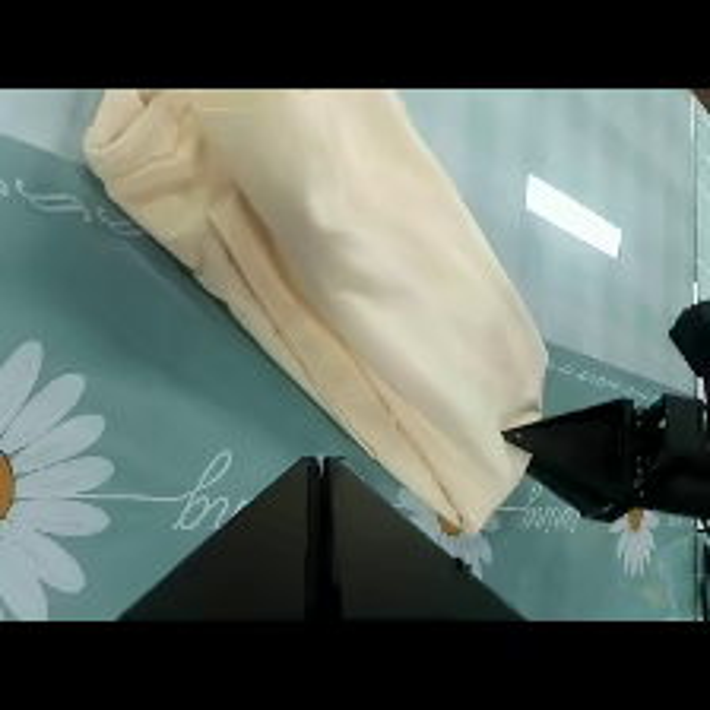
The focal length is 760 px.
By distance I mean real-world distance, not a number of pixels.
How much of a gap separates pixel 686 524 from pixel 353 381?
1.963 feet

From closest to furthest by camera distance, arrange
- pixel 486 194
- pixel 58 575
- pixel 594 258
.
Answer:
1. pixel 58 575
2. pixel 486 194
3. pixel 594 258

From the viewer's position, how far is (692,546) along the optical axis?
33.42 inches

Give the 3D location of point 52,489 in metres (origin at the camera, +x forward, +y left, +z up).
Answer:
(0.293, 0.107, -0.047)

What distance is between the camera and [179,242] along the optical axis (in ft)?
1.118

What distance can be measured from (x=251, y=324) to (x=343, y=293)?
4.7 centimetres

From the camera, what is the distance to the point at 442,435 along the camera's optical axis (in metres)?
0.423

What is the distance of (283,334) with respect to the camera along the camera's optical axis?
37.9cm

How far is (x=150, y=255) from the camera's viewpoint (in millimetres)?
333

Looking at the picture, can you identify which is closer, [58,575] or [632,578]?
[58,575]

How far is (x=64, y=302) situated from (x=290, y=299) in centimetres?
11.5

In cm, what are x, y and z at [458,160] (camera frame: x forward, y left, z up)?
(52.4, -8.7, 14.3)

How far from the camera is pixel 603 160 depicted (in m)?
0.716

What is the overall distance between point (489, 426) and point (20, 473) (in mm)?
254

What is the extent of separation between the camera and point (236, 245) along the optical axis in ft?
1.163

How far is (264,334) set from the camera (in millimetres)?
375

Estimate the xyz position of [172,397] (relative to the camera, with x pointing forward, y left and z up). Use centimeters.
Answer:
(33.7, 7.0, -1.3)

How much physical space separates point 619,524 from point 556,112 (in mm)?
374

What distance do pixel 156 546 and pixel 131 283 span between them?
0.113 metres

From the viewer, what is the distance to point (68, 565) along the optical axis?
29.6 centimetres

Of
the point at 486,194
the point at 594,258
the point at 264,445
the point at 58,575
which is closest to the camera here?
the point at 58,575

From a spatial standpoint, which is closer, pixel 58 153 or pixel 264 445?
pixel 58 153

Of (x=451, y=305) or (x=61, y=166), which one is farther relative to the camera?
(x=451, y=305)
